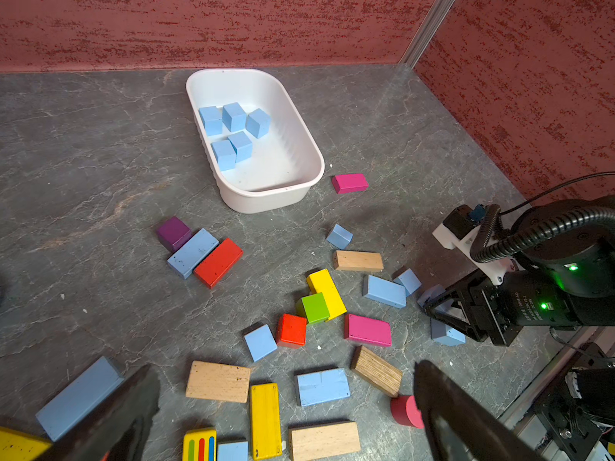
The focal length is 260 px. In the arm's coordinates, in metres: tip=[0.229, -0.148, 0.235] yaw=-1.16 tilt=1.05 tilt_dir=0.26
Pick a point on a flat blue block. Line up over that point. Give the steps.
Flat blue block: pixel (321, 387)
Where the gripper would land: (236, 392)
Gap right in the image ~ 0.096 m
Gap up in the image ~ 0.005 m
Image right, in the arm's axes = (cos(yaw), sin(yaw)) = (cos(-1.16), sin(-1.16)) = (0.399, -0.917)
Image up, in the arm's axes = (-sin(yaw), cos(yaw)) = (0.917, 0.399)
Move = gap right * image right + gap up * image up = 0.096 * (0.399, -0.917) + 0.005 * (0.917, 0.399) = (0.043, -0.086) m
Target = tip + move = (0.229, -0.148) + (0.043, -0.086) = (0.272, -0.234) m
Distance to move = sqrt(0.043**2 + (-0.086)**2) = 0.096 m
Lined up before moving (within 0.02 m)? 0.096 >= 0.02, so no
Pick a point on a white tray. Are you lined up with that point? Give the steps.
White tray: pixel (260, 199)
Where the gripper would land: (236, 392)
Gap right in the image ~ 0.009 m
Gap up in the image ~ 0.206 m
Image right, in the arm's axes = (cos(yaw), sin(yaw)) = (cos(-1.16), sin(-1.16)) = (0.399, -0.917)
Image up, in the arm's axes = (-sin(yaw), cos(yaw)) = (0.917, 0.399)
Move = gap right * image right + gap up * image up = 0.009 * (0.399, -0.917) + 0.206 * (0.917, 0.399) = (0.192, 0.074) m
Target = tip + move = (0.229, -0.148) + (0.192, 0.074) = (0.421, -0.074) m
Distance to move = sqrt(0.192**2 + 0.074**2) = 0.206 m
Lined up (within 0.02 m)? 0.206 >= 0.02, so no
